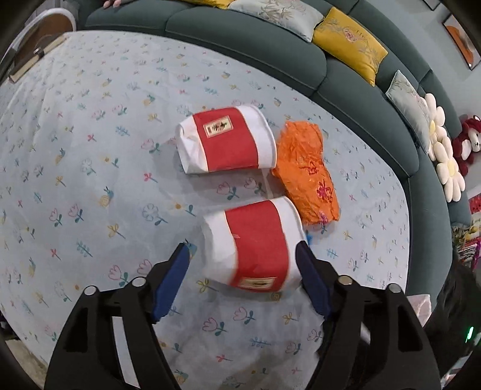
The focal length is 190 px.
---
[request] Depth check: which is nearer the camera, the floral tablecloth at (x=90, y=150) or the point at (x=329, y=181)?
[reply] floral tablecloth at (x=90, y=150)
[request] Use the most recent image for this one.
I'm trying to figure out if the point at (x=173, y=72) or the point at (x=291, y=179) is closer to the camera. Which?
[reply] point at (x=291, y=179)
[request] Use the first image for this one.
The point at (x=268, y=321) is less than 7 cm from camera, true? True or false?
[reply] False
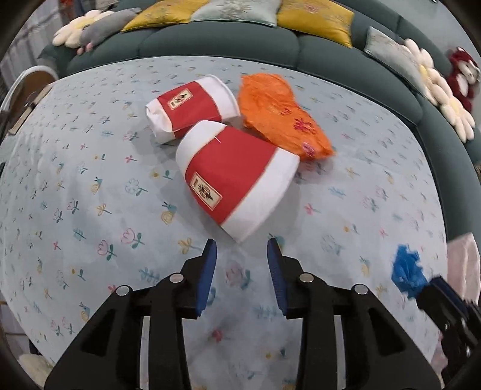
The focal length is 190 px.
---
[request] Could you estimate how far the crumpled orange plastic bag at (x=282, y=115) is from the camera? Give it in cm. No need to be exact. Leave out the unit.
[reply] 18
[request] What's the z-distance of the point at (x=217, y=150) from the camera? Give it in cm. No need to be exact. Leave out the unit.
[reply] 13
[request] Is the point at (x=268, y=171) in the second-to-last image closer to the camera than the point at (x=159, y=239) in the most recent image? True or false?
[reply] False
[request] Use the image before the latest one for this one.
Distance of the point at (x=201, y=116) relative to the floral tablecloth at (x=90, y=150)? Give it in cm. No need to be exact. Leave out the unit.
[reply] 13
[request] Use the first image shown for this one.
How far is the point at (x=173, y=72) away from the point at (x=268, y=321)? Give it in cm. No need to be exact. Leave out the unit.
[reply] 35
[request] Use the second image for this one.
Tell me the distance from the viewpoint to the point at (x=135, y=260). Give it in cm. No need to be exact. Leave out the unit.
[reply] 13
